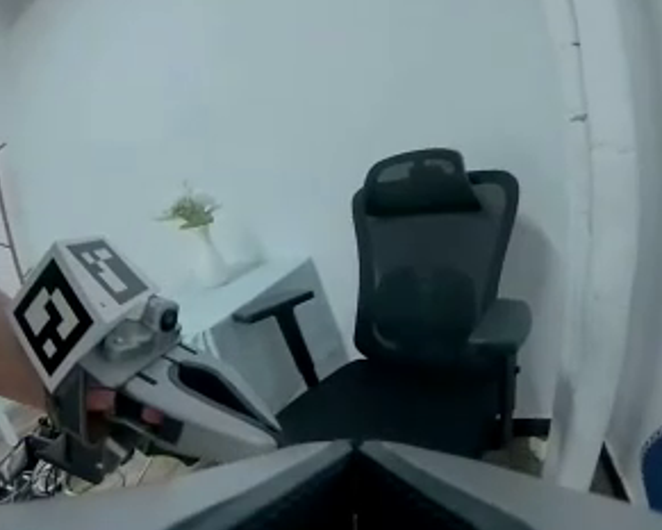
Input: Camera distance of the spot at pixel 214,114, in centimetres? Leave out the unit.
Output: 129.1
Input: At what distance from the camera does the spot at pixel 224,424 appear, in centimetres? Leave out the unit.
Output: 18.7
Input: Looking at this photo, would you say the spot at pixel 565,123 is nearer to the camera than the spot at pixel 485,271?
Output: Yes.
